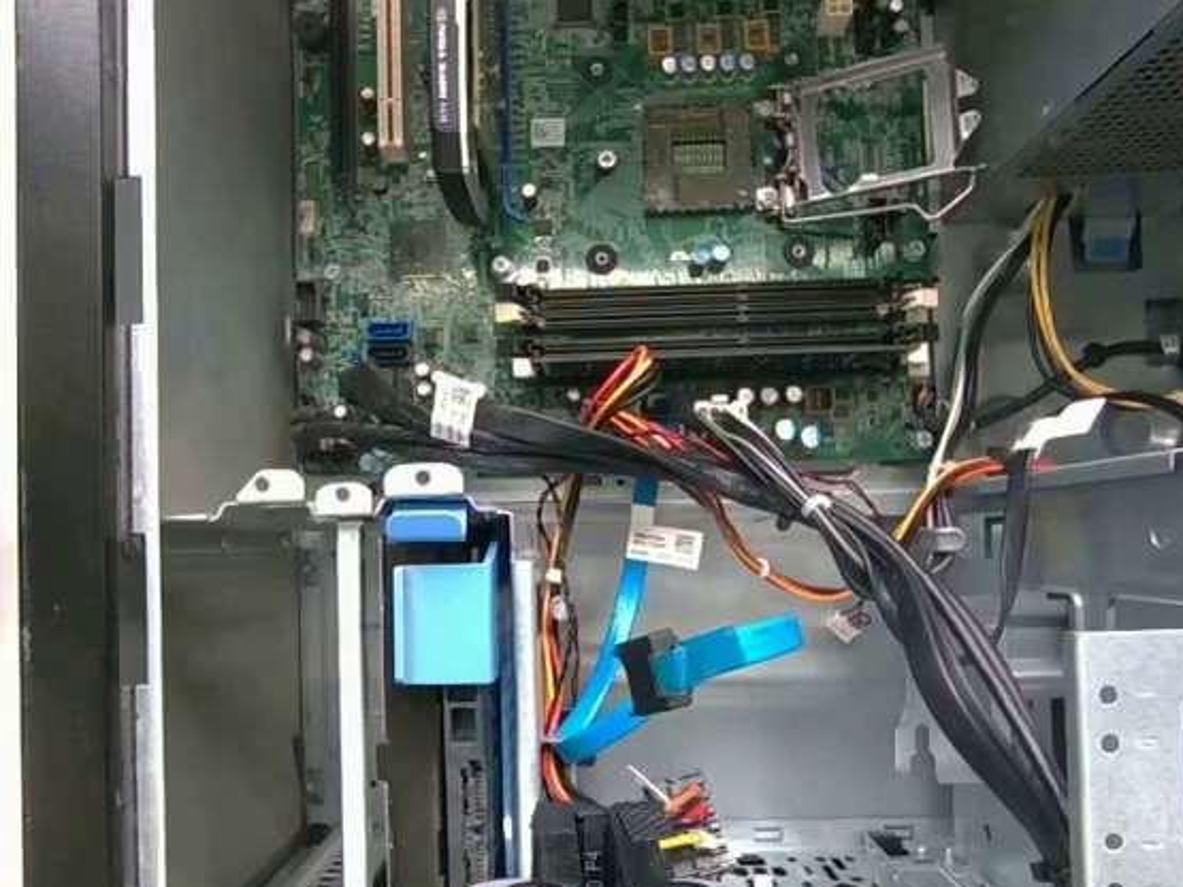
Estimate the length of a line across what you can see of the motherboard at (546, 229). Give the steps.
True span ≈ 24.2 cm
Endpoints: (297, 229), (930, 229)
Apparent span = 930 - 297 = 633 px
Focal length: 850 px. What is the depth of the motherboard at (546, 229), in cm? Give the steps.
Distance = focal length · true span / apparent span = 850 · 24.2 / 633 = 32.5 cm
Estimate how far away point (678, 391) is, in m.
0.317
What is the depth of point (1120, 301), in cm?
32.4
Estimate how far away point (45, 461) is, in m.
0.172
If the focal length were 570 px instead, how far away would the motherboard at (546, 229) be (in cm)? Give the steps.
Distance = focal length · true span / apparent span = 570 · 24.2 / 633 = 21.8 cm
